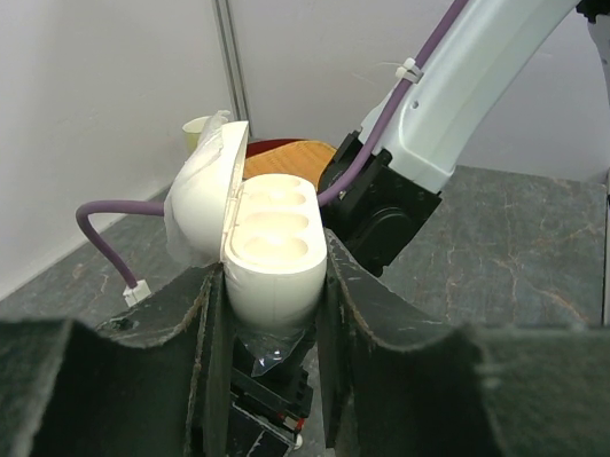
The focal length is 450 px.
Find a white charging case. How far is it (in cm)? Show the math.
Pixel: (259, 221)
Endpoints: (216, 160), (314, 311)
Apparent size = sqrt((314 - 216)**2 + (311 - 160)**2) = 180 px
Physical size ~ 4.4 cm
Distance = focal length * physical size / apparent size = 450 * 4.4 / 180 = 11.0 cm
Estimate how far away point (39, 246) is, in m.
0.707
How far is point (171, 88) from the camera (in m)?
0.889
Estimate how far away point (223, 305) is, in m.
0.099
